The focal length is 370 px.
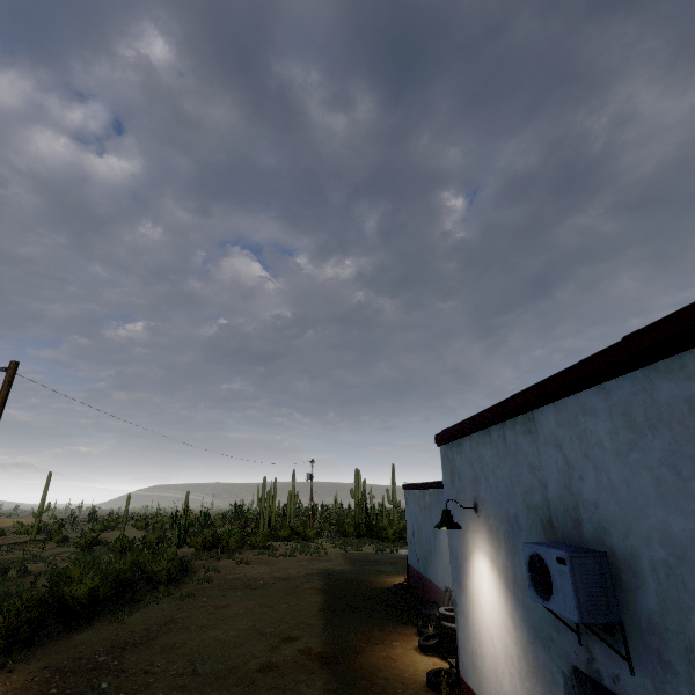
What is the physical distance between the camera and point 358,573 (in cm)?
1920

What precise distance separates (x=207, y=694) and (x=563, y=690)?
7028 mm

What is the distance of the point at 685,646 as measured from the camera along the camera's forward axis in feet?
8.62

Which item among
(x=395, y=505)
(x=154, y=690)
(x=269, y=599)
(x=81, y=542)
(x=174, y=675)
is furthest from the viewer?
(x=395, y=505)

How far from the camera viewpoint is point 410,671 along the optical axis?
8.32m

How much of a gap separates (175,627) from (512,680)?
11.1 meters

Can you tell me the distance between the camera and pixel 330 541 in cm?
3830

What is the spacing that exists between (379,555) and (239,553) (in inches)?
421

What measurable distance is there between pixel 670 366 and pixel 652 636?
2.12 meters

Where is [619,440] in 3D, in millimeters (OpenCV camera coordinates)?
(2399, 844, 3289)

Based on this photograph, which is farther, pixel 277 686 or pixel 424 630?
pixel 424 630

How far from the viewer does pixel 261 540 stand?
30408mm

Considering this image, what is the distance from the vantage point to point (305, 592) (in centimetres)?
1525

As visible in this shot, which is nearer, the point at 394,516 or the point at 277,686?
the point at 277,686

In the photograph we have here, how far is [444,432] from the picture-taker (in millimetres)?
7579

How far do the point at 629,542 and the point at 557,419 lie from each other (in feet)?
4.31

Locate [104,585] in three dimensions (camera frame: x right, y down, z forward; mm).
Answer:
(-8625, 8527, 12846)

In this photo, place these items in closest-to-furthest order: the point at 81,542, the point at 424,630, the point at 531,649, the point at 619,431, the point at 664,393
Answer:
the point at 664,393
the point at 619,431
the point at 531,649
the point at 424,630
the point at 81,542

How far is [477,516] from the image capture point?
239 inches

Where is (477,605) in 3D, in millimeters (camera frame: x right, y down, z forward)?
(2120, 4233, 5965)

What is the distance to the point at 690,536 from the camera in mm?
2627

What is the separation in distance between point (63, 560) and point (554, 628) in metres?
40.4

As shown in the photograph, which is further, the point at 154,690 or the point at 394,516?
the point at 394,516
